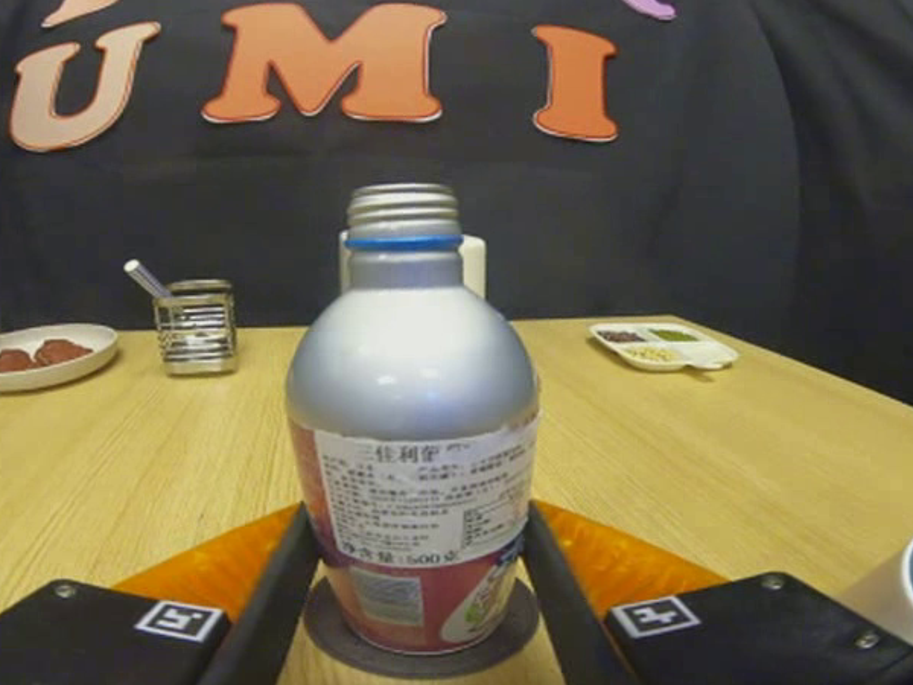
Operator: For a 2 cm opening, is the bottle seen at (416,442) narrow enough? Reply YES or NO.
Robot: NO
Operator: If I'm looking through this camera, how far away is the bottle seen at (416,442), in cm? Use a full sentence.
Robot: The depth of the bottle seen at (416,442) is 9.9 cm.
Operator: Nearer to camera: the dark round coaster seen at (346,643), or the orange mat seen at (635,563)? Use a full sentence.
Robot: When the dark round coaster seen at (346,643) and the orange mat seen at (635,563) are compared by distance to the camera, the closer is the orange mat.
